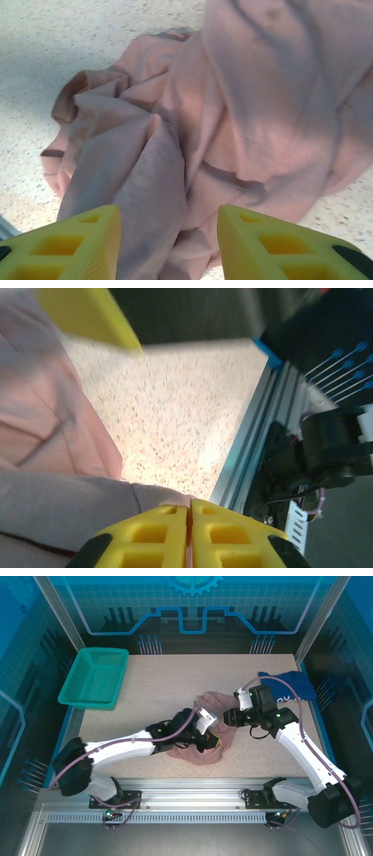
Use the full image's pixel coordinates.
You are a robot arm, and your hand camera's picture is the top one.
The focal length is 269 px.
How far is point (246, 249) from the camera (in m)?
0.062
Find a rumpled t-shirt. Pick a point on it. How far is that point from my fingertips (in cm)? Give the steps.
Where the fingertips would meet: at (168, 217), depth ≈ 9.3 cm
Rumpled t-shirt: at (266, 75), depth ≈ 22.9 cm
Forward = object depth - fingertip depth = 22.9 - 9.3 = 13.6 cm
Right of the fingertips ≈ 8.6 cm
Down from the fingertips ≈ -7.1 cm
Distance = √(forward² + right² + down²) = √(13.6² + 8.6² + (-7.1)²) = 17.6 cm
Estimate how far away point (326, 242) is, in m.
0.064
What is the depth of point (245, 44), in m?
0.239
